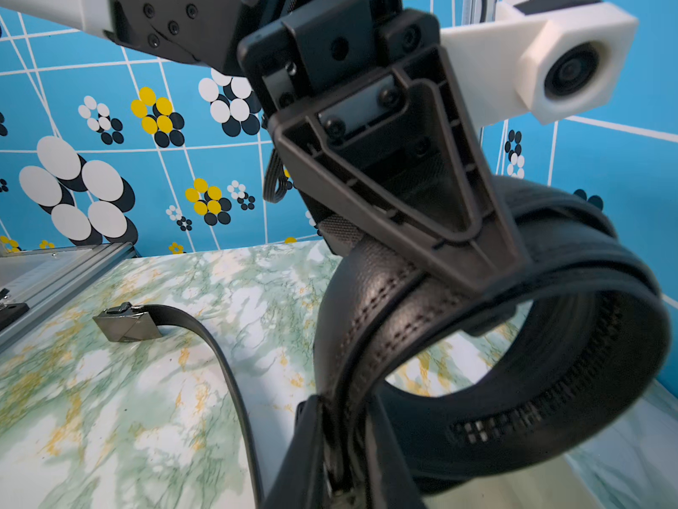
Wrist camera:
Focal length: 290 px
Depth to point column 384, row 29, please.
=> 104 millimetres.
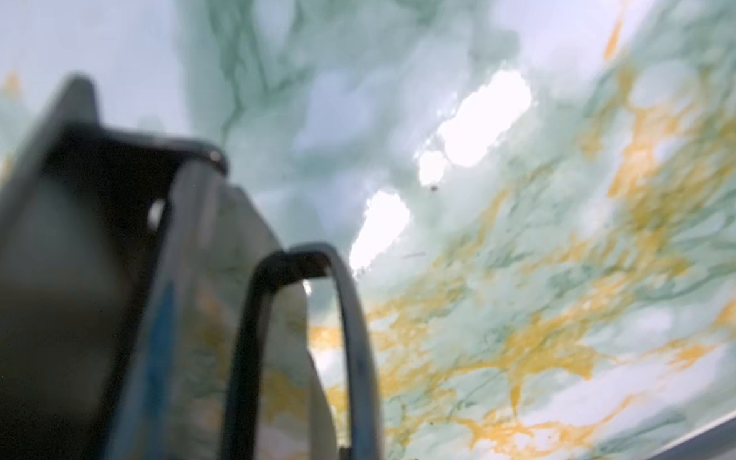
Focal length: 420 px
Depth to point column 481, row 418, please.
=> 143 millimetres.
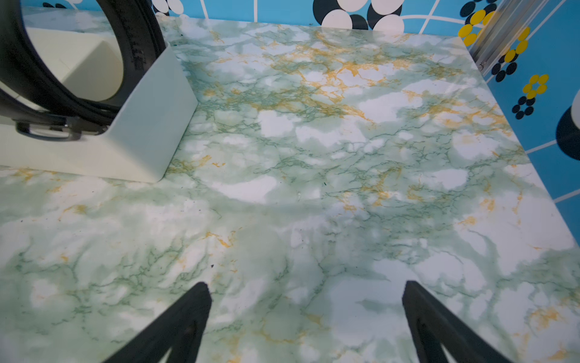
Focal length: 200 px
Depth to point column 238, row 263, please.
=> 174 millimetres.
